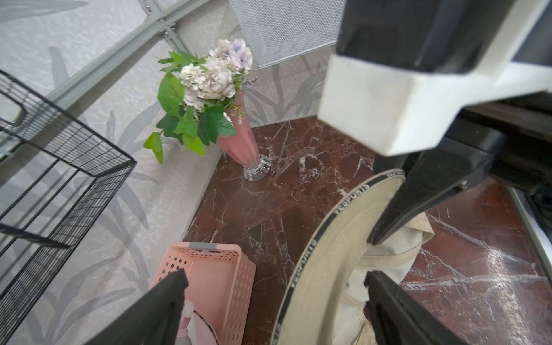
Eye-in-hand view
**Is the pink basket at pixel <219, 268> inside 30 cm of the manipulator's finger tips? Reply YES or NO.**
NO

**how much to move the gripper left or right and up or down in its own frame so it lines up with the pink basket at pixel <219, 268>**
left 13.0 cm; down 30.8 cm

